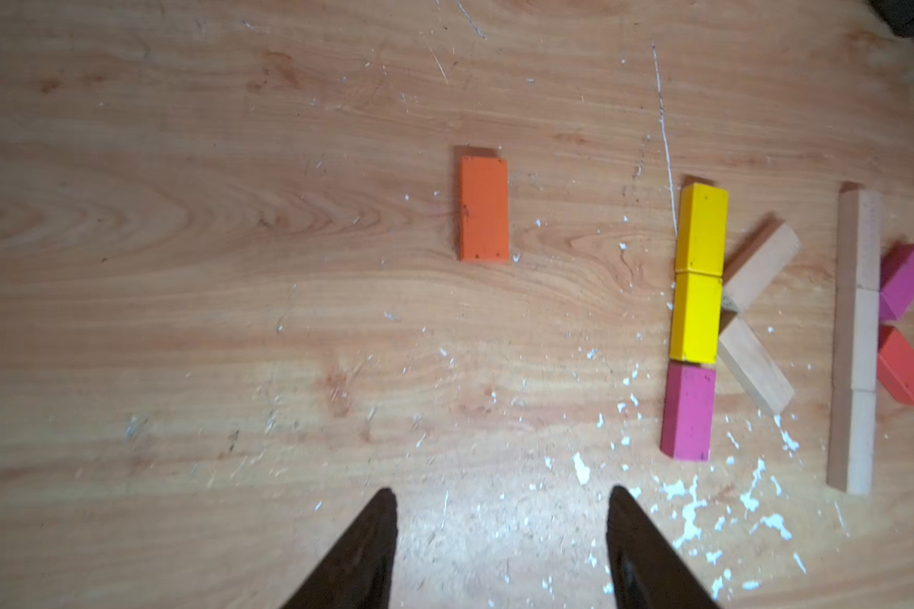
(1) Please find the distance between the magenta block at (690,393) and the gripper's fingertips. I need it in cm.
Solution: ~19.7 cm
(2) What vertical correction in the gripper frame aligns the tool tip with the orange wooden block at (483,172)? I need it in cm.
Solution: 5.8 cm up
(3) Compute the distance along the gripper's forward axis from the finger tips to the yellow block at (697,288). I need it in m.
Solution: ~0.165 m
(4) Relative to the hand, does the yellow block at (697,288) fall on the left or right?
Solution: right
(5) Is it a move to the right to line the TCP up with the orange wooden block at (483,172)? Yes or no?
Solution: no
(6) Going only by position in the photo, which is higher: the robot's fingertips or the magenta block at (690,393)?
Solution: the magenta block at (690,393)
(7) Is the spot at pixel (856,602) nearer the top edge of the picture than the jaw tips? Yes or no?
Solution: no
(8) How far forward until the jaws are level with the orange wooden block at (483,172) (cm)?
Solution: ~16.7 cm
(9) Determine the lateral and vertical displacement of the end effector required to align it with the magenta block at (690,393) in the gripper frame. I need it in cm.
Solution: 13.0 cm right / 7.3 cm down
